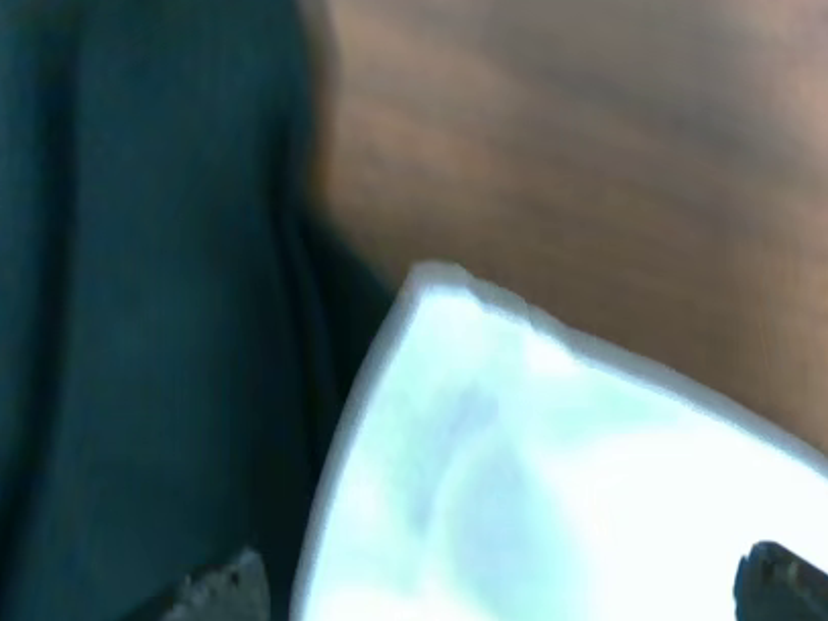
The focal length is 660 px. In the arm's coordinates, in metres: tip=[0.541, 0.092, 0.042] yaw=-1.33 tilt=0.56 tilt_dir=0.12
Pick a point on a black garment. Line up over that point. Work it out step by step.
Black garment: at (116, 312)
Going straight down, the gripper lands at: (481, 529)
Offset right in the picture ~ -0.076 m
Offset up in the picture ~ 0.043 m
Picture right, in the arm's axes = (cos(yaw), sin(yaw)) = (cos(-1.33), sin(-1.33)) = (0.238, -0.971)
Picture up, in the arm's axes = (-sin(yaw), cos(yaw)) = (0.971, 0.238)
Move = offset right * picture right + offset up * picture up = -0.076 * (0.238, -0.971) + 0.043 * (0.971, 0.238) = (0.024, 0.084) m
Target = tip + move = (0.541, 0.092) + (0.024, 0.084) = (0.565, 0.176) m
Length of the move = sqrt(0.024**2 + 0.084**2) = 0.087 m
Lined up already (within 0.02 m)? 0.087 >= 0.02, so no
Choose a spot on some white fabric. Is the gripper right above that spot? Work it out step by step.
White fabric: at (554, 489)
Going straight down, the gripper lands at: (481, 529)
Offset right in the picture ~ 0.014 m
Offset up in the picture ~ 0.008 m
Picture right, in the arm's axes = (cos(yaw), sin(yaw)) = (cos(-1.33), sin(-1.33)) = (0.238, -0.971)
Picture up, in the arm's axes = (-sin(yaw), cos(yaw)) = (0.971, 0.238)
Move = offset right * picture right + offset up * picture up = 0.014 * (0.238, -0.971) + 0.008 * (0.971, 0.238) = (0.011, -0.012) m
Target = tip + move = (0.541, 0.092) + (0.011, -0.012) = (0.552, 0.080) m
Length of the move = sqrt(0.011**2 + (-0.012)**2) = 0.016 m
Lined up (within 0.02 m)? 0.016 < 0.02, so yes
